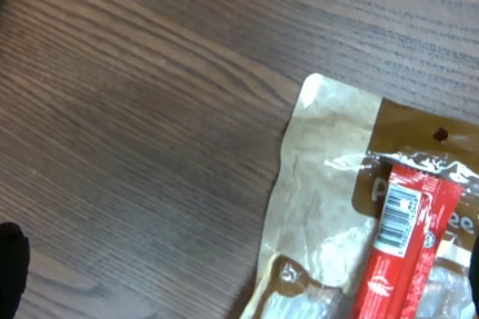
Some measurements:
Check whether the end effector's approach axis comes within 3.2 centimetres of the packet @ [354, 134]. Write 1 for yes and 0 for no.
0
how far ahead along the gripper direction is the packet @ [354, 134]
~13.4 centimetres.
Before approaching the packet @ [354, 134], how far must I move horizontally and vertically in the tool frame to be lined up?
Right by 6.3 centimetres and down by 5.0 centimetres.
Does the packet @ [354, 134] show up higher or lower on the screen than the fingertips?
Higher.
